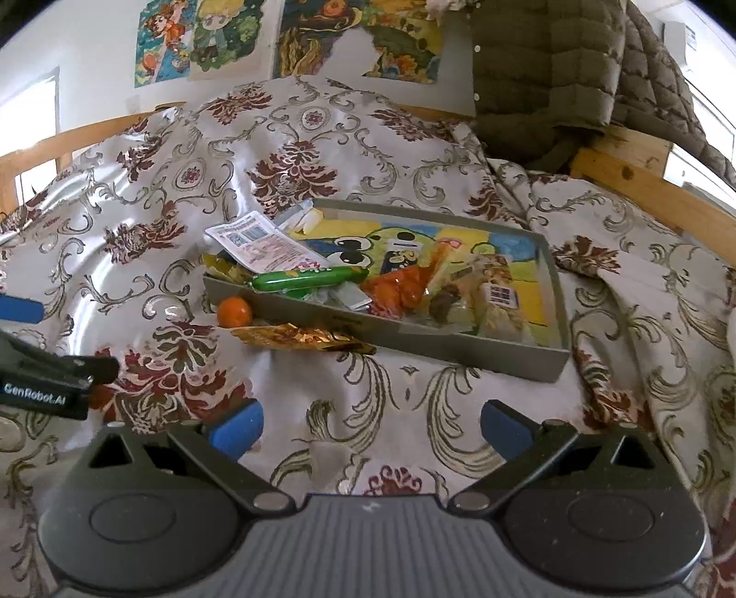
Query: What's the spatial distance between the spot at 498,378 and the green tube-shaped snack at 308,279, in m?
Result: 0.188m
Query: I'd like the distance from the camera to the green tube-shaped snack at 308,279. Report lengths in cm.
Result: 31.3cm
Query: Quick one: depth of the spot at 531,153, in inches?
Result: 25.1in
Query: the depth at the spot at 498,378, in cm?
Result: 25.1cm
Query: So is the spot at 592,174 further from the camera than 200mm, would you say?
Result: yes
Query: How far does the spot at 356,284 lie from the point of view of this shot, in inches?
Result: 12.9in
